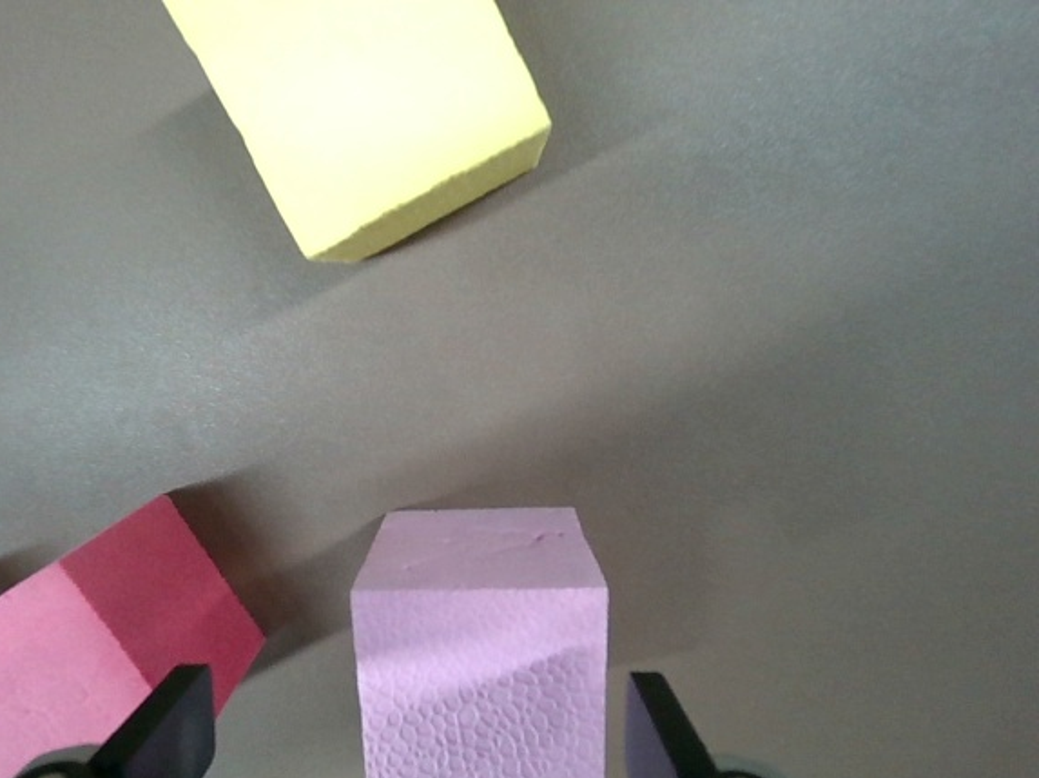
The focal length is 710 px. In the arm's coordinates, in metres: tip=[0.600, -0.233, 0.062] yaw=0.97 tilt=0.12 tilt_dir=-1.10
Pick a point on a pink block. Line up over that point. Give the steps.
Pink block: pixel (481, 606)
Spot straight below the gripper: (423, 694)
Offset right in the picture ≈ 0.014 m
Offset up in the picture ≈ 0.023 m
Picture right, in the arm's axes = (cos(yaw), sin(yaw)) = (cos(0.97), sin(0.97)) = (0.565, 0.825)
Picture up, in the arm's axes = (-sin(yaw), cos(yaw)) = (-0.825, 0.565)
Move = offset right × picture right + offset up × picture up = 0.014 × (0.565, 0.825) + 0.023 × (-0.825, 0.565) = (-0.011, 0.025) m
Goal = tip + move = (0.600, -0.233) + (-0.011, 0.025) = (0.589, -0.208) m
Length of the move = √((-0.011)² + 0.025²) = 0.027 m
Lined up already (within 0.02 m)? 0.027 ≥ 0.02, so no
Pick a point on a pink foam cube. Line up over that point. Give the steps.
Pink foam cube: pixel (42, 671)
Spot straight below the gripper: (423, 694)
Offset right in the picture ≈ -0.100 m
Offset up in the picture ≈ 0.003 m
Picture right, in the arm's axes = (cos(yaw), sin(yaw)) = (cos(0.97), sin(0.97)) = (0.565, 0.825)
Picture up, in the arm's axes = (-sin(yaw), cos(yaw)) = (-0.825, 0.565)
Move = offset right × picture right + offset up × picture up = -0.100 × (0.565, 0.825) + 0.003 × (-0.825, 0.565) = (-0.059, -0.081) m
Goal = tip + move = (0.600, -0.233) + (-0.059, -0.081) = (0.541, -0.314) m
Length of the move = √((-0.059)² + (-0.081)²) = 0.100 m
Lined up already (within 0.02 m)? 0.100 ≥ 0.02, so no
